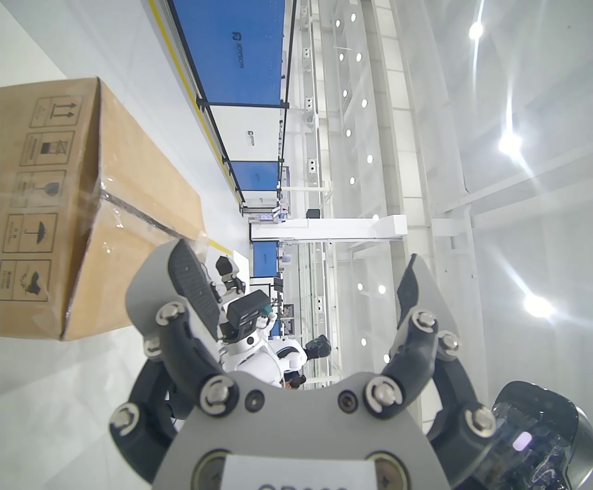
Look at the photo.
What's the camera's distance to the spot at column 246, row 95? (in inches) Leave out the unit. 106.0
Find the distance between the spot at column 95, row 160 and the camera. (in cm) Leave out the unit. 19.3
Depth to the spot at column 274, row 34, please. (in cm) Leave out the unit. 200.0
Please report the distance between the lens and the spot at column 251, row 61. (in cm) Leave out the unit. 225.5
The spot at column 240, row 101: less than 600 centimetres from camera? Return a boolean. true
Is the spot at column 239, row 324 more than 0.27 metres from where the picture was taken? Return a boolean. true
